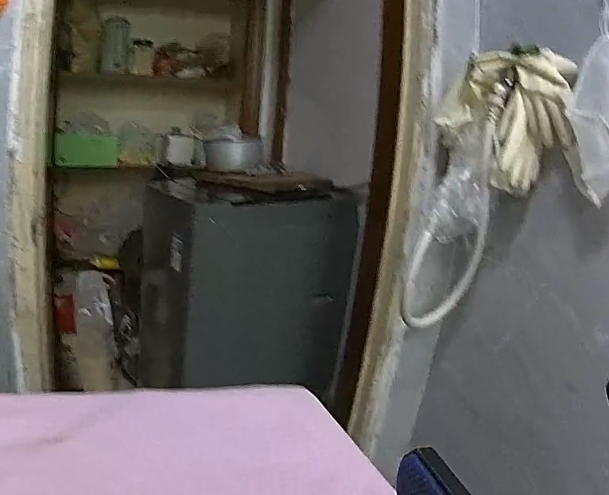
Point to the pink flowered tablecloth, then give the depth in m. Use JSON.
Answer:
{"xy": [172, 473], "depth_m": 0.392}

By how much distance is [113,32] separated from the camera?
177.9 centimetres

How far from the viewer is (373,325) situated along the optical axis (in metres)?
1.06

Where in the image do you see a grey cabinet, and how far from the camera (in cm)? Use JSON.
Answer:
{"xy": [251, 282], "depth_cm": 126.3}

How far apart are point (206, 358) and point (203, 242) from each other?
12.51 inches

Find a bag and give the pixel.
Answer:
[604, 104]

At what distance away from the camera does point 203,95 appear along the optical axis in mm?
2072

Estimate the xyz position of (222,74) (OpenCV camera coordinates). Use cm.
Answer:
(-32.9, -76.3, 203.6)

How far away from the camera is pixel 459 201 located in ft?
2.74

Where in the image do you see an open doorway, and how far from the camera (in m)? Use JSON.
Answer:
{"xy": [219, 115], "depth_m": 2.122}

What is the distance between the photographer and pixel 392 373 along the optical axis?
104.1 cm

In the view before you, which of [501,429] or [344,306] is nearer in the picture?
[501,429]

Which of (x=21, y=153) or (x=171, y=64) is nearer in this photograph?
(x=21, y=153)

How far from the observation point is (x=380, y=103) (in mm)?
1028

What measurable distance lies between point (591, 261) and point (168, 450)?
694 millimetres

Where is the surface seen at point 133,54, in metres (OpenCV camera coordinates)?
(-0.670, -0.827, 1.851)

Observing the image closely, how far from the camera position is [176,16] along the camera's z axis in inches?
76.28

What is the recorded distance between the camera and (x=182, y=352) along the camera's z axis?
124.8 centimetres

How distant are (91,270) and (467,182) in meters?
1.48

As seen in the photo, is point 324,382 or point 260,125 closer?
point 324,382

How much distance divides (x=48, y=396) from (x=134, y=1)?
74.13 inches
